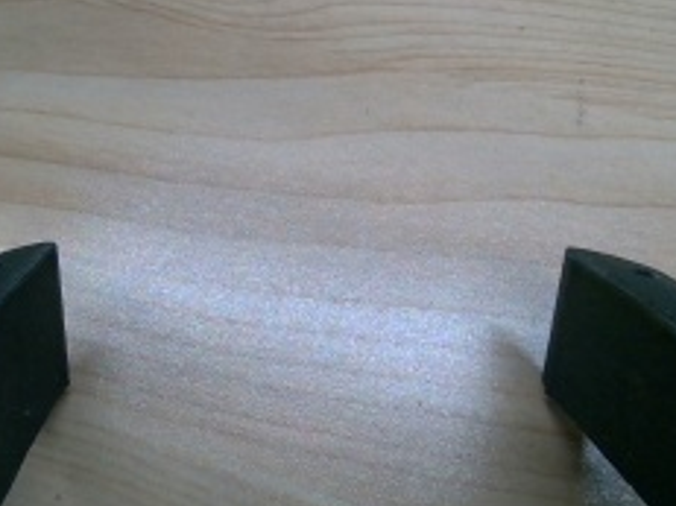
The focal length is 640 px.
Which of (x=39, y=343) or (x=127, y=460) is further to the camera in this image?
(x=127, y=460)

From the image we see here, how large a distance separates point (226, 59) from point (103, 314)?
0.077 m

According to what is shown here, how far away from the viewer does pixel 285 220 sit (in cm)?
14.7

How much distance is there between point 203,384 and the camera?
0.129 meters

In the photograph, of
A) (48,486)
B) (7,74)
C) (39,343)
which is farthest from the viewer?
(7,74)

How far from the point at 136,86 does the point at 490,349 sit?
109 millimetres

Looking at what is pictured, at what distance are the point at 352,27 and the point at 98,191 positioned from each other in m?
0.084

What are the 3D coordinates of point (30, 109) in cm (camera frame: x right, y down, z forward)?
(-8.0, -3.8, 15.7)

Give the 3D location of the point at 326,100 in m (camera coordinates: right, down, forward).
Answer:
(-0.003, -0.039, 0.165)

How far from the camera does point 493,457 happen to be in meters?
0.128

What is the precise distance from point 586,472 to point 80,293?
10.9 cm

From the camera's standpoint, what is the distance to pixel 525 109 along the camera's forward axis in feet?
0.554

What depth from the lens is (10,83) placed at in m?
0.160

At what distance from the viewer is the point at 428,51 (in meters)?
0.176

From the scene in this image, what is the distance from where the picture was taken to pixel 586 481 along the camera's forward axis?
12.8cm

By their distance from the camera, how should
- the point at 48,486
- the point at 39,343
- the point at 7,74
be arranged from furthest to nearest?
the point at 7,74 > the point at 48,486 > the point at 39,343

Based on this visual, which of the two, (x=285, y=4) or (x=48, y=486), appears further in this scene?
(x=285, y=4)

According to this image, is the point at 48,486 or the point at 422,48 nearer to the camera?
the point at 48,486

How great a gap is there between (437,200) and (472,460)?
5.8 centimetres

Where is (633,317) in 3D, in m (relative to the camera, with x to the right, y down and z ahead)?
(0.037, 0.008, 0.086)

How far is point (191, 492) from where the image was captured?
0.119 metres

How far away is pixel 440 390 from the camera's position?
133 mm

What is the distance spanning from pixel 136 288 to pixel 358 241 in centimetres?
5.1
